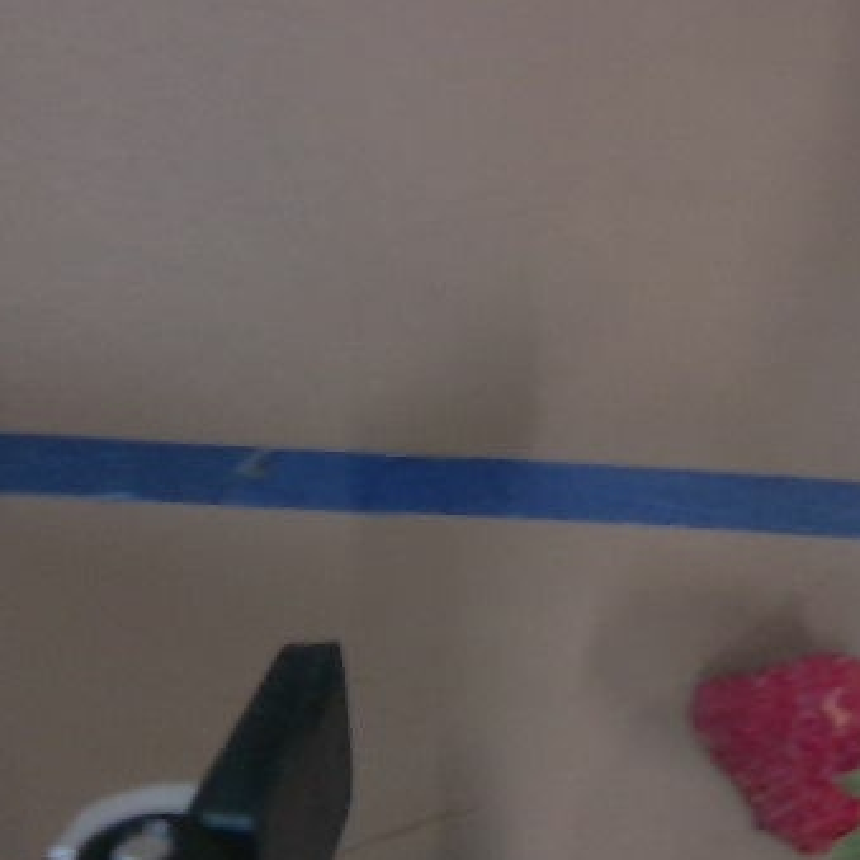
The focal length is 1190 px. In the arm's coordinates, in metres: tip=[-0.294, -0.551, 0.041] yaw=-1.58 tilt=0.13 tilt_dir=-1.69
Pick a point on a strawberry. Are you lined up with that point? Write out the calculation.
Strawberry: pixel (818, 734)
Going straight down, the gripper lands at: (653, 579)
Gap right in the image ~ 0.021 m
Gap up in the image ~ -0.017 m
Image right, in the arm's axes = (cos(yaw), sin(yaw)) = (cos(-1.58), sin(-1.58)) = (-0.009, -1.000)
Image up, in the arm's axes = (-sin(yaw), cos(yaw)) = (1.000, -0.009)
Move = gap right * image right + gap up * image up = 0.021 * (-0.009, -1.000) + (-0.017) * (1.000, -0.009) = (-0.017, -0.021) m
Goal = tip + move = (-0.294, -0.551) + (-0.017, -0.021) = (-0.311, -0.572) m
Length of the move = sqrt((-0.017)**2 + (-0.021)**2) = 0.027 m
Lined up (within 0.02 m)? 0.027 >= 0.02, so no
